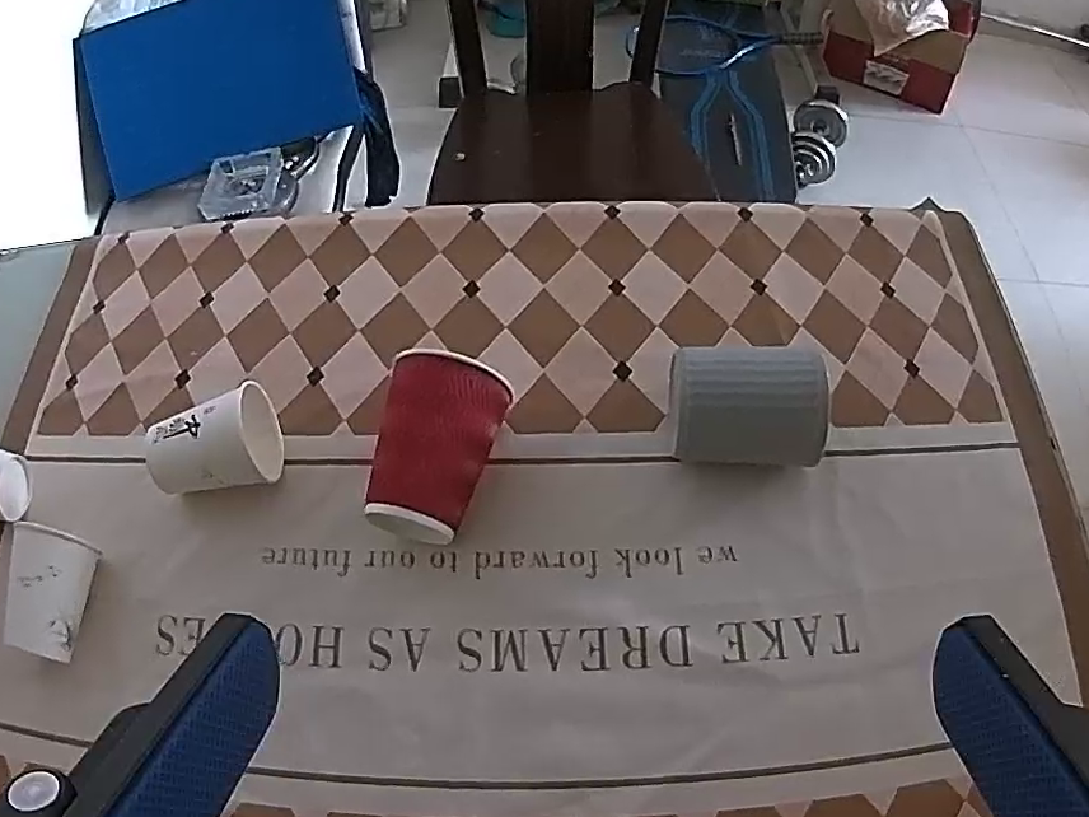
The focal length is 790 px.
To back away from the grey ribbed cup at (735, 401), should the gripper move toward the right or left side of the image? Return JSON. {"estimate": "left"}
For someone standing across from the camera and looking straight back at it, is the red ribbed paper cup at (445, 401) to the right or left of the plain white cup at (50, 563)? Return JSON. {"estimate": "left"}
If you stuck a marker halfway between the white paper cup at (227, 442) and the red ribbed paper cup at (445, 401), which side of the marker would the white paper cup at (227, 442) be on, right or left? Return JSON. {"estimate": "left"}
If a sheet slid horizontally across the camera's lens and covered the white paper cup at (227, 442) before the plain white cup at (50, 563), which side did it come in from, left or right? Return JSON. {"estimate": "right"}
